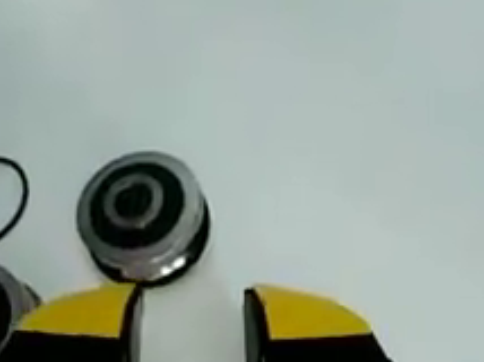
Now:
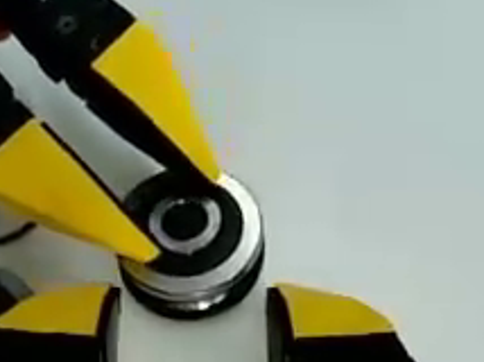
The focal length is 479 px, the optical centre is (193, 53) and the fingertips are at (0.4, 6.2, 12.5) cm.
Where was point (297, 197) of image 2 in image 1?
[243, 177]
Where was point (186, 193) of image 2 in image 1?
[134, 174]
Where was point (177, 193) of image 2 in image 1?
[127, 175]
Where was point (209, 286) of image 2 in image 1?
[159, 257]
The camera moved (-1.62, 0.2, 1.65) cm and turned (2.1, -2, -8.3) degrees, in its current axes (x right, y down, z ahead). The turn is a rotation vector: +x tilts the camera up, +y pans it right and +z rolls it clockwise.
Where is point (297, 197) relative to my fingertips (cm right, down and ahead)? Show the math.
In image 1: (243, 177)
Lens distortion: too large to triangulate
Depth ≈ 14.7 cm
Right of the camera ≈ 3.4 cm
Down from the camera ≈ 4.6 cm
Offset = (right, down, depth) − fingertips = (3.4, 4.6, 14.7) − (0.4, 6.2, 12.5) = (3.0, -1.6, 2.2) cm
Would closing now pinch that exact spot? no
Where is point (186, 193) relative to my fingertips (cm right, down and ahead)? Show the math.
In image 1: (134, 174)
Lens distortion: small
With the camera's turn undone = (134, 174) rotated by (-2.1, 2, 8.3) degrees = (132, 184)
Shift in x = 132 − 186 = -54 px
Pixels from centre = 132 − 193 = -61 px
Depth = (focal length × move right − pixels from centre × move ahead) / shift = (479 × (-1.62) − (-61) × 1.65) / (-54) = (-775.98 − (-100.65)) / (-54) = -675.33 / (-54) = 12.5 cm
Right of the camera = (x − centre x) × depth / focal length = (186 − 193) × 12.5 / 479 = -0.2 cm
Down from the camera = (y − centre y) × depth / focal length = (193 − 53) × 12.5 / 479 = 3.7 cm
Offset = (right, down, depth) − fingertips = (-0.2, 3.7, 12.5) − (0.4, 6.2, 12.5) = (-0.6, -2.5, 0.0) cm
Would closing now pinch that exact spot? no
